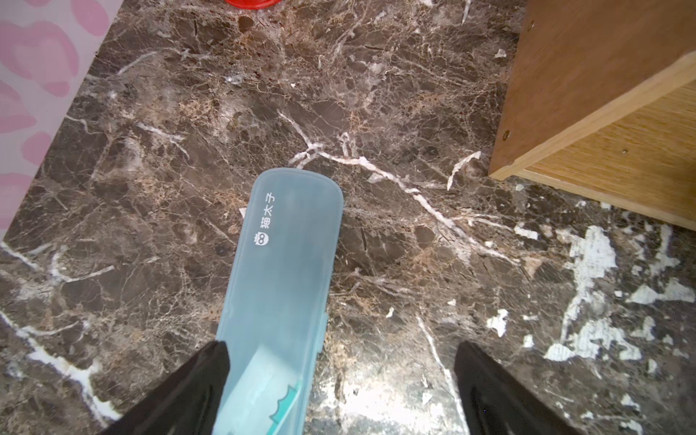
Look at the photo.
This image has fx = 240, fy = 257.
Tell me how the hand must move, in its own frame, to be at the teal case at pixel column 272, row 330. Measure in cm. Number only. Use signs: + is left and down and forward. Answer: (+4.9, +6.0, +6.1)
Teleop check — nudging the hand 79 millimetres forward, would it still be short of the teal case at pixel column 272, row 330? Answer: No.
